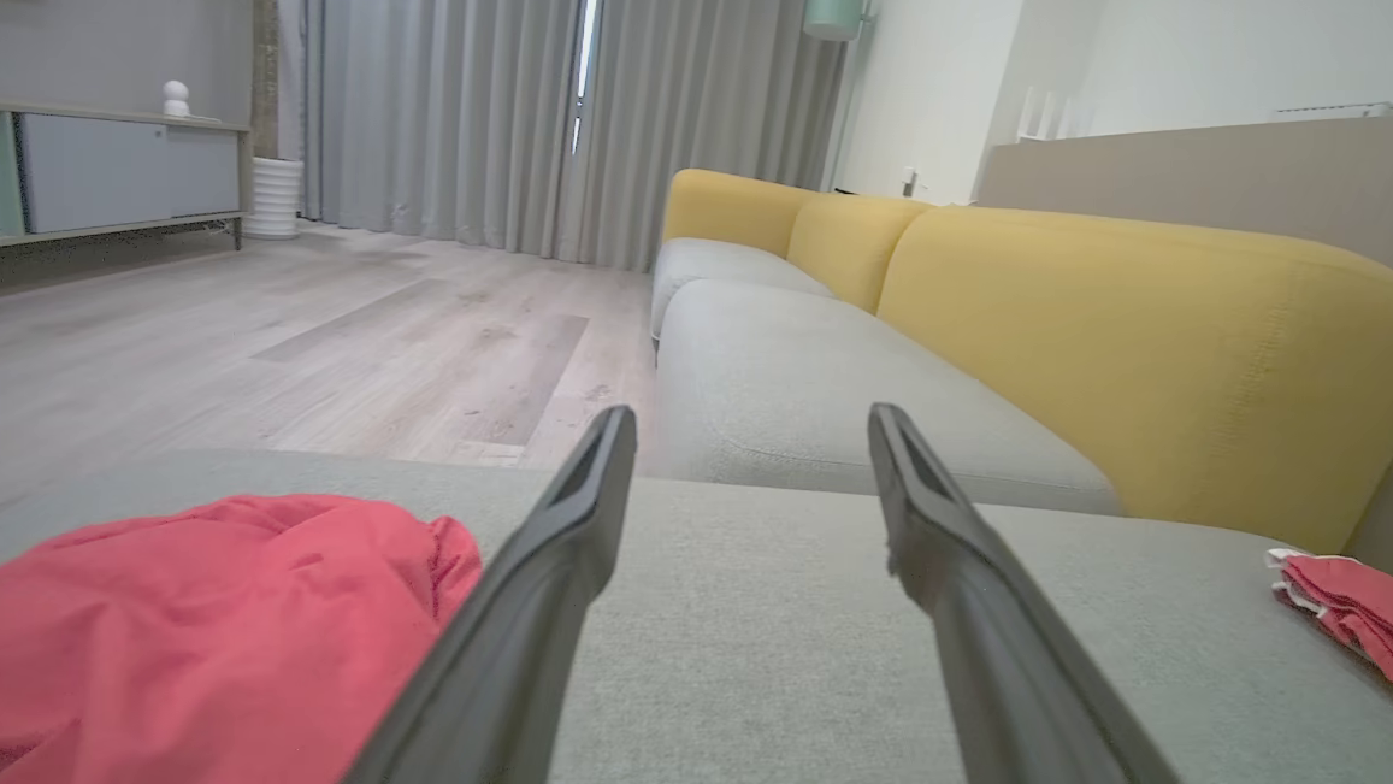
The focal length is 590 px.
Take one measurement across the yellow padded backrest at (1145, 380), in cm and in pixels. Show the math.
Real span ≈ 40.6 cm
Endpoints: (1122, 500), (1177, 225)
Apparent span = √((1177 - 1122)² + (500 - 225)²) = 280 px
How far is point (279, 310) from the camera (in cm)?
175.7
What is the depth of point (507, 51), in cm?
319.6
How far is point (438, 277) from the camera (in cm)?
254.9
